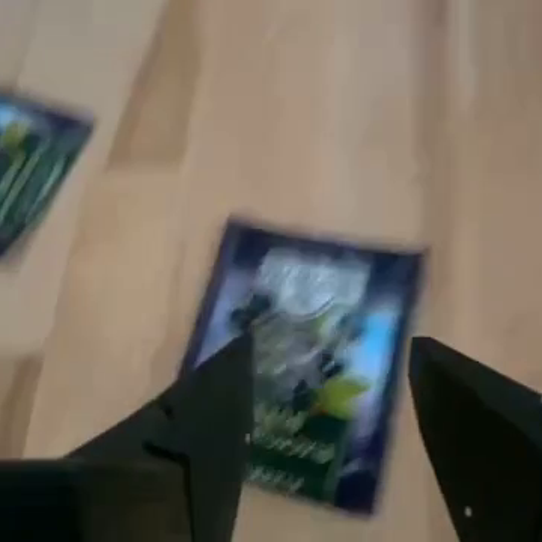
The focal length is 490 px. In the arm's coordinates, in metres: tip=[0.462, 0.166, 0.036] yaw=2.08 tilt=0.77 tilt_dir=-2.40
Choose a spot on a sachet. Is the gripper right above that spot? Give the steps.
Sachet: pixel (309, 369)
Spot straight below the gripper: (355, 379)
Gap right in the image ≈ -0.013 m
Gap up in the image ≈ 0.004 m
Image right, in the arm's axes = (cos(yaw), sin(yaw)) = (cos(2.08), sin(2.08)) = (-0.487, 0.873)
Image up, in the arm's axes = (-sin(yaw), cos(yaw)) = (-0.873, -0.487)
Move = gap right × image right + gap up × image up = -0.013 × (-0.487, 0.873) + 0.004 × (-0.873, -0.487) = (0.003, -0.013) m
Goal = tip + move = (0.462, 0.166) + (0.003, -0.013) = (0.465, 0.153) m
Distance to move = √(0.003² + (-0.013)²) = 0.013 m
Lined up (within 0.02 m)? 0.013 < 0.02, so yes
